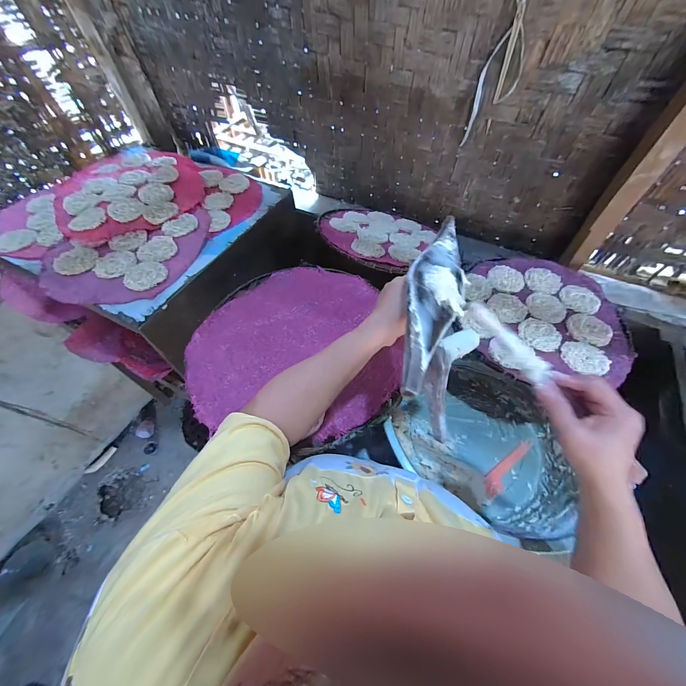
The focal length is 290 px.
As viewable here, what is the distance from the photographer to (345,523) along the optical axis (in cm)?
25.8

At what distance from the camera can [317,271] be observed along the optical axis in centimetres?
66.3

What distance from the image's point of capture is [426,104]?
68.2 centimetres

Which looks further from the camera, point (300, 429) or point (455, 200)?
point (455, 200)

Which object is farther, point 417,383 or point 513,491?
point 513,491

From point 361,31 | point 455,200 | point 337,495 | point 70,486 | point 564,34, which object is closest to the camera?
point 337,495

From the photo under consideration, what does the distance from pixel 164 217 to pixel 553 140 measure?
892 mm

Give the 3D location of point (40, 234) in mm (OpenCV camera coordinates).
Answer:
(-695, -248, 677)

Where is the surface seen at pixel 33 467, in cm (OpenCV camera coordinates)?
(-118.0, 47.6, 112.5)

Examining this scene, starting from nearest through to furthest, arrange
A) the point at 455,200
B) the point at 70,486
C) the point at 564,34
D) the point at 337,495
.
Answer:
1. the point at 337,495
2. the point at 564,34
3. the point at 455,200
4. the point at 70,486

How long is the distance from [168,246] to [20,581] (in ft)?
4.718

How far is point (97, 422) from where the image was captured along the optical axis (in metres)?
1.300

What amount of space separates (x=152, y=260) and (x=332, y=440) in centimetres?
54.0

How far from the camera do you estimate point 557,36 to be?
1.702 ft

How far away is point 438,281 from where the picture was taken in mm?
320

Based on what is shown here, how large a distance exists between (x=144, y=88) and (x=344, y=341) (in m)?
1.274

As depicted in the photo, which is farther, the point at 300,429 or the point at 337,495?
the point at 300,429

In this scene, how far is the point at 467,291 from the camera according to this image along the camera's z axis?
0.656m

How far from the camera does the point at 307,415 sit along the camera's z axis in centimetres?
36.5

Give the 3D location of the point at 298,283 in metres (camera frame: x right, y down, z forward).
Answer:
(-0.096, -0.128, 0.636)

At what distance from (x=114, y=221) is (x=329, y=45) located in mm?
655

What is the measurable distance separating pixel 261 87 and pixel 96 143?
2.144 feet

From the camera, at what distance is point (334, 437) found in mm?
450
